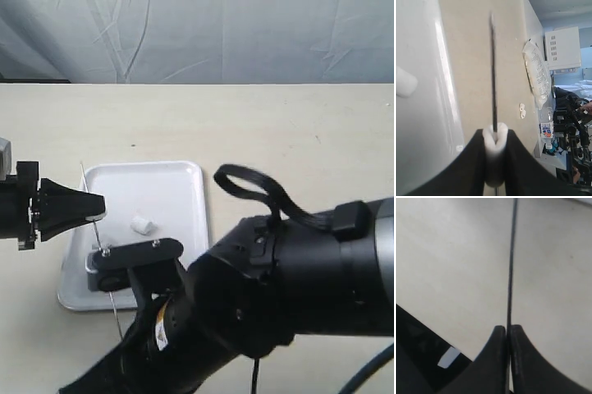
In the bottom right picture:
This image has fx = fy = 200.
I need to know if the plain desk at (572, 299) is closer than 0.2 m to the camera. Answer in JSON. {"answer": true}
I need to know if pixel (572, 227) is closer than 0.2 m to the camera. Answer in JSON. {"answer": true}
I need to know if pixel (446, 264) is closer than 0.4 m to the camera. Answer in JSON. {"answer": true}
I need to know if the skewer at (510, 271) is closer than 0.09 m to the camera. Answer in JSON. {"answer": false}
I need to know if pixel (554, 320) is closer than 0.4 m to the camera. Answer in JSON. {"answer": true}
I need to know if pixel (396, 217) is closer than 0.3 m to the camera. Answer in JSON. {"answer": true}
